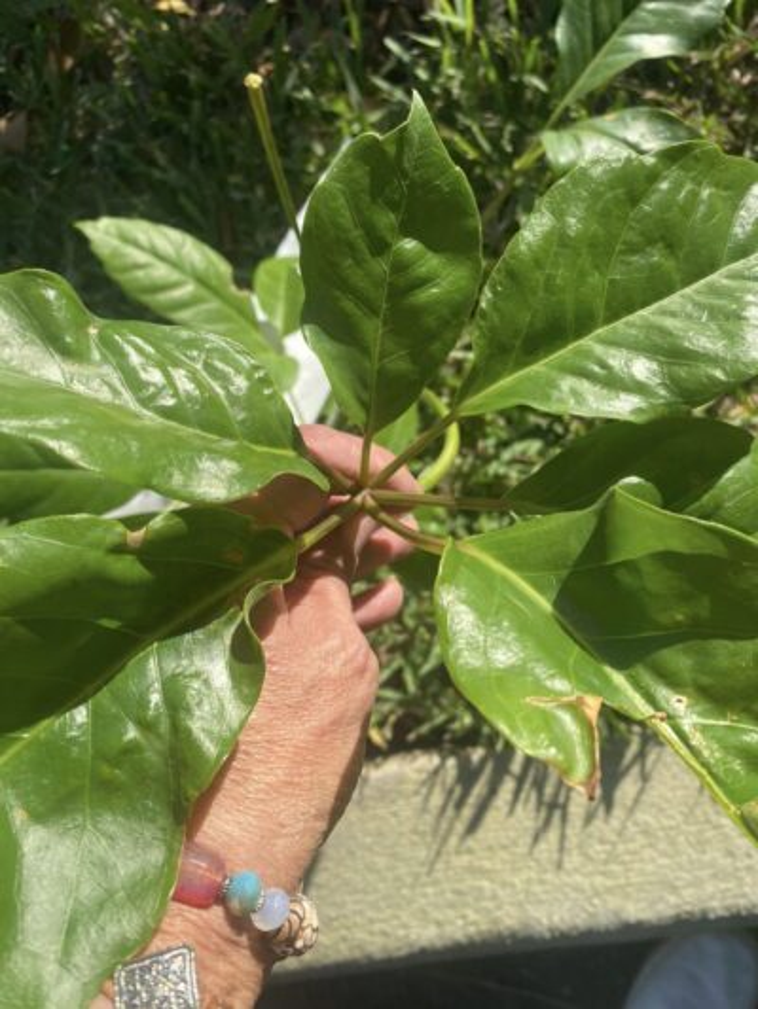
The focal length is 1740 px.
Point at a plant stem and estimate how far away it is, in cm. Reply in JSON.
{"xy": [271, 148], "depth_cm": 73.4}
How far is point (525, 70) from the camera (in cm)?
107.4
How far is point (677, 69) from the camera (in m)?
1.077
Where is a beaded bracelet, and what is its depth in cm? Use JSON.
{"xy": [247, 900], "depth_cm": 74.2}
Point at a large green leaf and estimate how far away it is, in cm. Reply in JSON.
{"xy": [389, 267], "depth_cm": 67.3}
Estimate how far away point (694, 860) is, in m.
1.077
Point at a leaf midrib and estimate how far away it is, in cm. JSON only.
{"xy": [607, 669], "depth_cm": 62.8}
